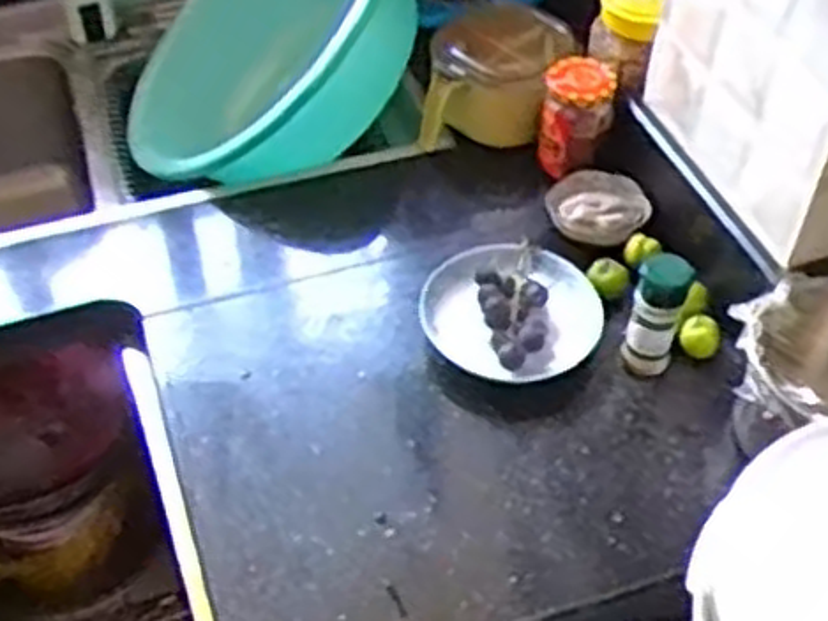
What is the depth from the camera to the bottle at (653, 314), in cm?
94.9
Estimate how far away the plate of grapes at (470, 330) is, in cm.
100.6
